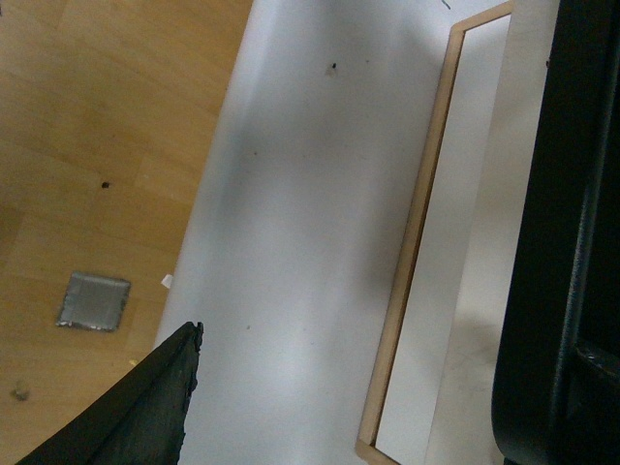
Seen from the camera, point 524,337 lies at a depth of 8.1 centimetres.
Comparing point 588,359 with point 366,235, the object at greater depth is point 366,235.
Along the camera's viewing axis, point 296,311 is 24.2 centimetres out.
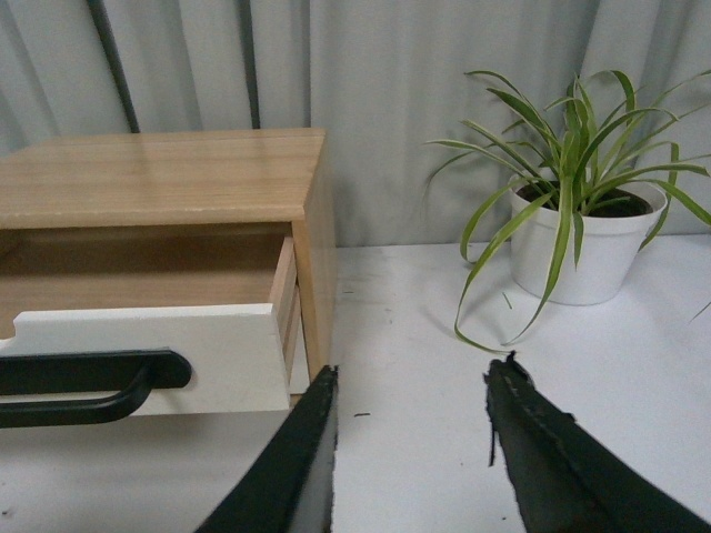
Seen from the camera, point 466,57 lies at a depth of 56.0 centimetres.
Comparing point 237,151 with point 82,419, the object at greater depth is point 237,151.
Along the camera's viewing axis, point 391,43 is 55.1 centimetres out.
